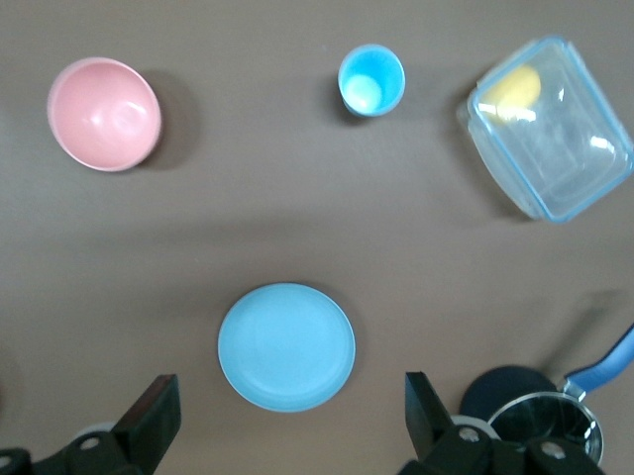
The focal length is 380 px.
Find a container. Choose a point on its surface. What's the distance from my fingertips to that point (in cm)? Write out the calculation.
Where the fingertips would meet: at (294, 378), depth ≈ 16.4 cm
Container: at (551, 127), depth ≈ 50.3 cm
Ahead = object depth − fingertip depth = 50.3 − 16.4 = 33.9 cm
Right of the fingertips ≈ 31.8 cm
Down from the fingertips ≈ -20.8 cm
Straight-line distance = √(ahead² + right² + down²) = √(33.9² + 31.8² + (-20.8)²) = 50.9 cm
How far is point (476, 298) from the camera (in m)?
0.575
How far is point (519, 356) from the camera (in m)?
0.591
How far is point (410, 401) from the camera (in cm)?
14.0
